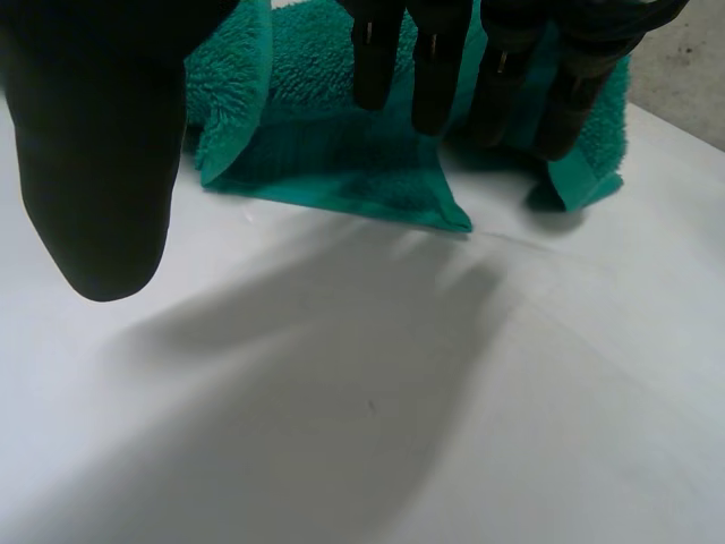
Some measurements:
Input: Need depth of the spot at 372,209 from the camera.
Output: 212 mm.
Input: Please give distance of the spot at 667,396 from the spot at 372,209.
Output: 149 mm.
Input: What distance separates the spot at 508,212 from the camera?
Output: 254 mm.
